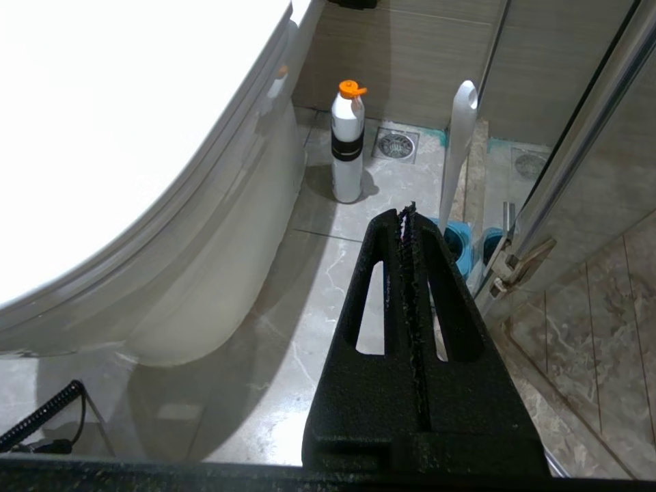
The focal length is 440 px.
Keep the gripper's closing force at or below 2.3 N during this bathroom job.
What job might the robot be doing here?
It may be tidying or cleaning a bathroom, though the exact task isn't clear from one photo.
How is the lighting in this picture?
Bright overhead, with glare and some shadows
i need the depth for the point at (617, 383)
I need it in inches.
26.1 inches
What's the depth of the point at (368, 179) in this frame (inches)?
36.8 inches
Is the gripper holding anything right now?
No, its black jaws are closed and don't appear to be holding anything.
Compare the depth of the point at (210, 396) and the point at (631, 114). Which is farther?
The point at (210, 396)
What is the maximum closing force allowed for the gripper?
2.3 N
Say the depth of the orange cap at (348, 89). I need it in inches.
27.9 inches
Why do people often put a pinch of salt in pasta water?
It seasons the pasta as it cooks.
